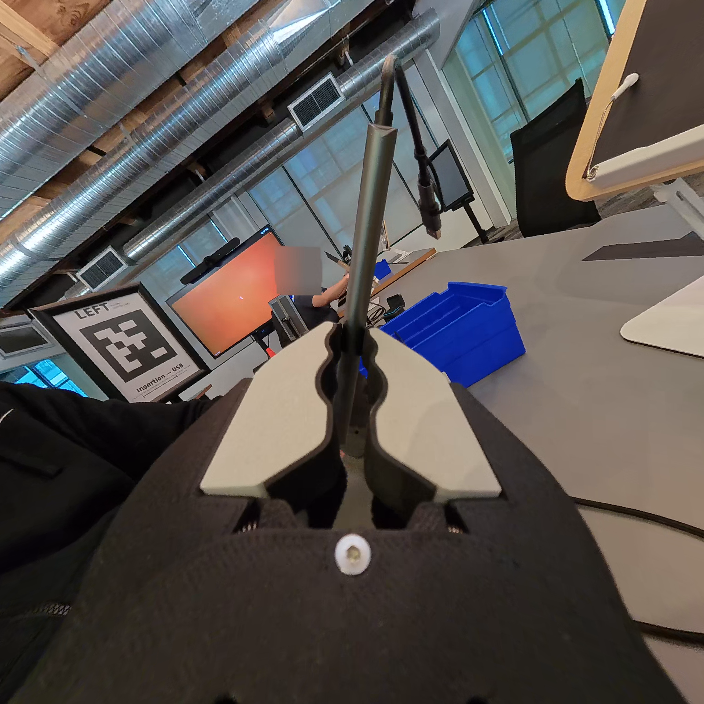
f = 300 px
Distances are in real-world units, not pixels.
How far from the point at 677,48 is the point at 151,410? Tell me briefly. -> Around 0.72 metres, point to point.
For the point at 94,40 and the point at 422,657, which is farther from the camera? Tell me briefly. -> I think the point at 94,40.
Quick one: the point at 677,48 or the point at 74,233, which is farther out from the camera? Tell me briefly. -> The point at 74,233 is further away.
